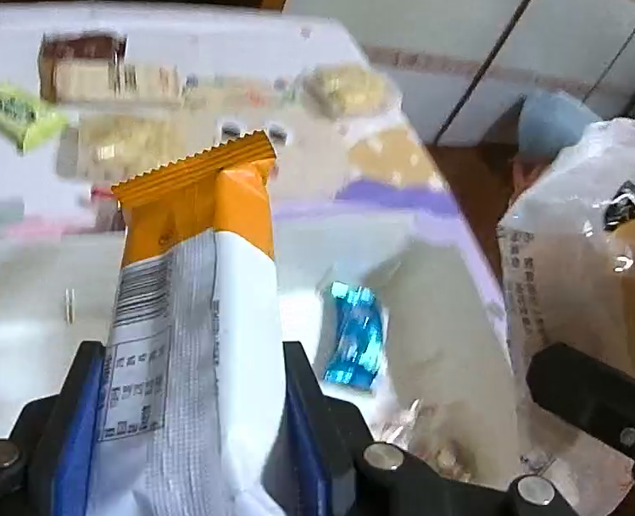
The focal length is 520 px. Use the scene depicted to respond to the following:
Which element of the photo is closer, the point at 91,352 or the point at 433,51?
the point at 91,352

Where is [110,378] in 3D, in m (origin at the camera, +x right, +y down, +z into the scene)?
(-0.042, 0.025, 0.100)

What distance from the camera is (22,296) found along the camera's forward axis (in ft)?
0.86

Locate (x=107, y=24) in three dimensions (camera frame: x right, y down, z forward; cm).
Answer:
(-21.2, -24.9, 47.8)

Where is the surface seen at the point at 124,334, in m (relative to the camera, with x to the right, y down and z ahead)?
(-0.042, 0.017, 0.108)

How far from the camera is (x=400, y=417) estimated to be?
365 mm

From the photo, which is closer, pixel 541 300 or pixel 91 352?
pixel 91 352

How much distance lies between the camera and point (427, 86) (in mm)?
1470

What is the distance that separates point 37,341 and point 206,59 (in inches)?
13.41

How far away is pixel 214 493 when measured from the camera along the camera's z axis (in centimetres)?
7.9

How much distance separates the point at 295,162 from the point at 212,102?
0.322ft

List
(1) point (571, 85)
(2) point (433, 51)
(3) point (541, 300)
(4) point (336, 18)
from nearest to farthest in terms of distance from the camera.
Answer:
(3) point (541, 300), (4) point (336, 18), (2) point (433, 51), (1) point (571, 85)

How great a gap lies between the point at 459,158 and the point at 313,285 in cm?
156.0

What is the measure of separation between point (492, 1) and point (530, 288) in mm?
1377

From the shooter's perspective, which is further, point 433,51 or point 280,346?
point 433,51

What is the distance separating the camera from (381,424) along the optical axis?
35.5 centimetres

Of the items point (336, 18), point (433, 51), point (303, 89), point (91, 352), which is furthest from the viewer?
point (433, 51)

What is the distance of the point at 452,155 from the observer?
5.886 ft

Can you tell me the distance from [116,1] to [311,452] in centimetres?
130.0

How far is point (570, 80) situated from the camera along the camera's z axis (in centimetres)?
173.3

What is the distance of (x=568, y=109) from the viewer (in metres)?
1.57

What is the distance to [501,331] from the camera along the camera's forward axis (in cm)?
45.0
